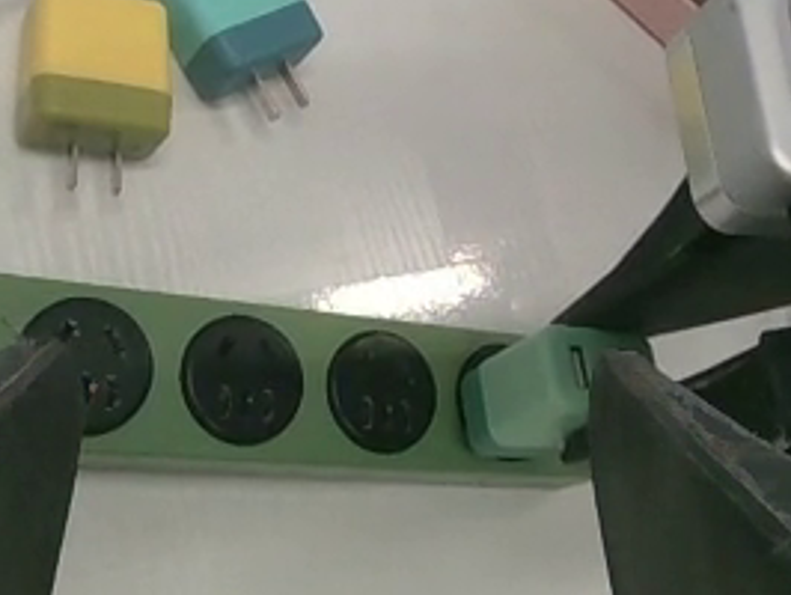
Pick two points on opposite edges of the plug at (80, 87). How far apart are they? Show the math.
Real size ≈ 4.3 cm
Edge pixels: (19, 87), (170, 87)
Apparent size = 170 - 19 = 151 px
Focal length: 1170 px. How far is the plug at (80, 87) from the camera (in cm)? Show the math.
Depth = focal length · real size / apparent size = 1170 · 4.3 / 151 = 33.3 cm
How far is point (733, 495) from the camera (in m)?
0.09
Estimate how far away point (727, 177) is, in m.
0.20
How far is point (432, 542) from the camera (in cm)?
37.3
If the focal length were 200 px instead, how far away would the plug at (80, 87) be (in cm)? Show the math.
Depth = focal length · real size / apparent size = 200 · 4.3 / 151 = 5.7 cm
